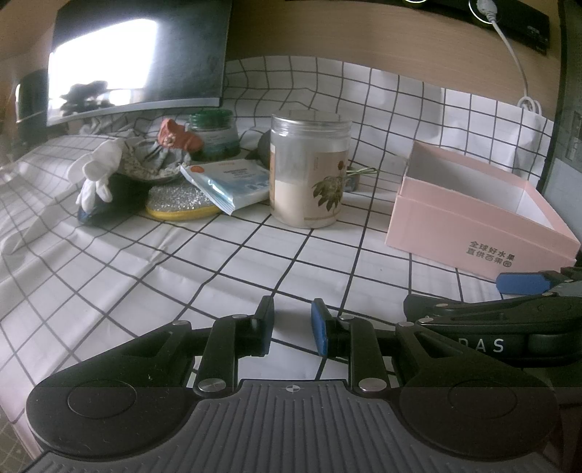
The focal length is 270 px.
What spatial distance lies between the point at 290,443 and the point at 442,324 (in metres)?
0.099

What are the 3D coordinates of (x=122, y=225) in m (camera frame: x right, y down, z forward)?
(-0.179, -0.016, 0.248)

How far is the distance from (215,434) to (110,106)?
25.91 inches

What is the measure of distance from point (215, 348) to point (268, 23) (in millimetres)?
544

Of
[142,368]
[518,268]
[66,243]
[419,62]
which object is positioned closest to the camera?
[142,368]

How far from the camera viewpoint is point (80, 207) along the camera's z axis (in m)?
0.245

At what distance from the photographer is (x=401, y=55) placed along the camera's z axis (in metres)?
0.356

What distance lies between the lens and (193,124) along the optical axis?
0.345 meters

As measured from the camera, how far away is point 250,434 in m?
0.044

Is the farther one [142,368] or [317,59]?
[317,59]

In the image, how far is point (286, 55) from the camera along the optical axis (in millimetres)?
391

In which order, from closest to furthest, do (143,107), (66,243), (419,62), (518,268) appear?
(518,268) → (66,243) → (419,62) → (143,107)

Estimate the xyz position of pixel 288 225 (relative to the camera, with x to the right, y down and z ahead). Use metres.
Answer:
(-0.004, -0.014, 0.261)

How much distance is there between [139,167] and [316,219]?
0.247m

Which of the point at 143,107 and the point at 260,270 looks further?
the point at 143,107

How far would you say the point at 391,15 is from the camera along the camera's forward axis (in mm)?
319

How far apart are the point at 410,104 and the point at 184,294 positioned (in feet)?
1.374

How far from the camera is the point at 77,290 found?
6.53 inches

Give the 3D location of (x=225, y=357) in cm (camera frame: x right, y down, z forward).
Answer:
(-2.0, 3.4, 7.3)

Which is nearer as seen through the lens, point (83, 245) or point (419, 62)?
point (83, 245)

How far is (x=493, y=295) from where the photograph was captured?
186mm

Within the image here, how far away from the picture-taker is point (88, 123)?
20.80 inches
